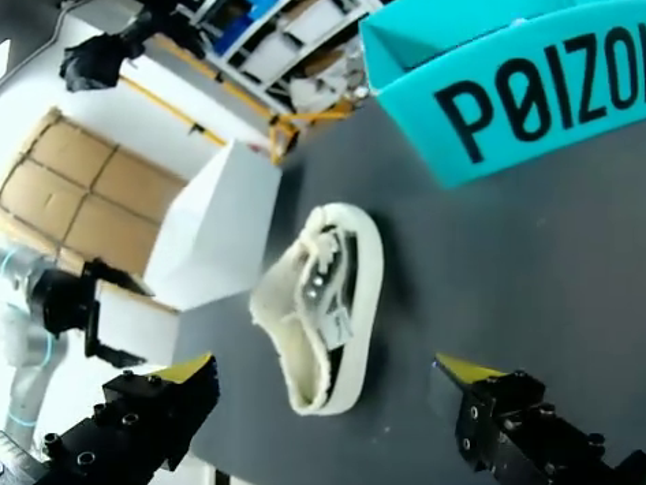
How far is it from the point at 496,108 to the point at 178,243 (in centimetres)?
77.3

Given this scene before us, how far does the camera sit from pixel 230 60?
6.540 feet

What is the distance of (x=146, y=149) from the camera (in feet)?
5.106

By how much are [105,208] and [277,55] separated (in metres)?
1.696

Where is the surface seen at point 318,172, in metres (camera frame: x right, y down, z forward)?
(-0.008, -0.134, 0.547)

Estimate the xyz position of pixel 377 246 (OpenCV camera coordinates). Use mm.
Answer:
(65, 5, 341)

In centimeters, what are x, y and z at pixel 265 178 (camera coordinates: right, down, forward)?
(-12.6, -14.2, 62.0)

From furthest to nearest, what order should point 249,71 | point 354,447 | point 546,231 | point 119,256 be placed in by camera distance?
point 249,71 → point 119,256 → point 354,447 → point 546,231

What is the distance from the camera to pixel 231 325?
0.522m

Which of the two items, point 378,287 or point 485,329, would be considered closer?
point 485,329

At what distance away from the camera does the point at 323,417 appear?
295mm

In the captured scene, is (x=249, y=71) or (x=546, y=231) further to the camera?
(x=249, y=71)

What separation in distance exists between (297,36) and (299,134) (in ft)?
3.033

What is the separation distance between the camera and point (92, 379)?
99.8 centimetres

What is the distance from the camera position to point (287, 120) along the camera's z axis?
7.699 feet

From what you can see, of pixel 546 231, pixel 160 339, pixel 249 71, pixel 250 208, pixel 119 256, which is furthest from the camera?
pixel 249 71

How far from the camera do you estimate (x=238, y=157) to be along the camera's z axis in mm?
573

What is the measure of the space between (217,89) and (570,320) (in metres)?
2.467

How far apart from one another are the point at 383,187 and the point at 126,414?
395 mm

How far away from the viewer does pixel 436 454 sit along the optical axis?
0.193 m

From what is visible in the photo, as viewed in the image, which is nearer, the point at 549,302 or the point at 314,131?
the point at 549,302

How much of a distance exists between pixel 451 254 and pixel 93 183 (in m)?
1.733

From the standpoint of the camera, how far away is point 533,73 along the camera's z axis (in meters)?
0.170
